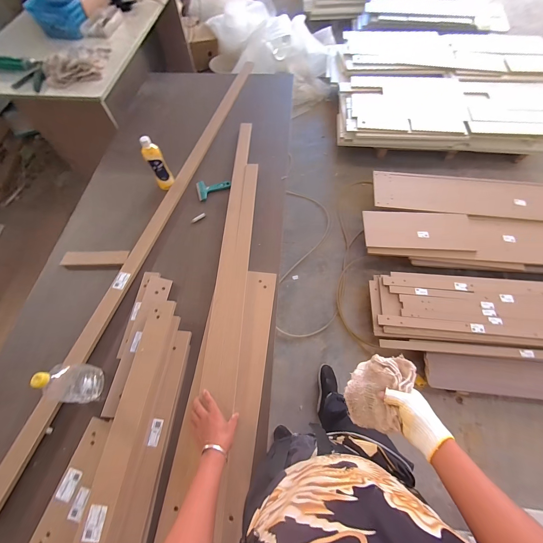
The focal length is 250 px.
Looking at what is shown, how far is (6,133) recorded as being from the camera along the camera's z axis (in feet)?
6.183

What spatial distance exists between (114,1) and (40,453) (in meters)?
2.205

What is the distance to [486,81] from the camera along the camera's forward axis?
1831 millimetres

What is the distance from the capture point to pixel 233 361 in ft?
2.385

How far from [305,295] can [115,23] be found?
1.731m

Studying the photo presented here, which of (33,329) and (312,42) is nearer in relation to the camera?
(33,329)

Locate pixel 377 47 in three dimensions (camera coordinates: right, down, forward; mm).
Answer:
(830, -1758, 1992)

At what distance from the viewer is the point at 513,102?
5.751ft

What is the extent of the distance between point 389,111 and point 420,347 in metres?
1.571

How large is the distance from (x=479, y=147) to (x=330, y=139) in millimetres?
996

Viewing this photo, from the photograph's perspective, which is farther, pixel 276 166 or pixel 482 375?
pixel 482 375

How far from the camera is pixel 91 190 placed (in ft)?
3.263

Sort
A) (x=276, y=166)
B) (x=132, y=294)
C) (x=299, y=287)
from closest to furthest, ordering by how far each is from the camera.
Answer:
(x=132, y=294)
(x=276, y=166)
(x=299, y=287)

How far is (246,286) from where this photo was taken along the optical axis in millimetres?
834

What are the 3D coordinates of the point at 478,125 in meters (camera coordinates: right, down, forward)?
(1.353, -0.957, 1.661)

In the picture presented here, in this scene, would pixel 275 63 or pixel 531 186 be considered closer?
pixel 531 186

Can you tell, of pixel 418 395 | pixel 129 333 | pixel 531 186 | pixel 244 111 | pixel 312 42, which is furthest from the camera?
pixel 312 42

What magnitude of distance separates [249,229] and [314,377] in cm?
85.6

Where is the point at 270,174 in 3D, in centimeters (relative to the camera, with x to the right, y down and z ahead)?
(-0.4, -40.2, 105.7)

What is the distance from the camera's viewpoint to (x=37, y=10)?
1281 millimetres

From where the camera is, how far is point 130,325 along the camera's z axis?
782 millimetres

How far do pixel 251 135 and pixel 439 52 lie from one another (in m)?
1.868

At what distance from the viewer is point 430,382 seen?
4.215ft
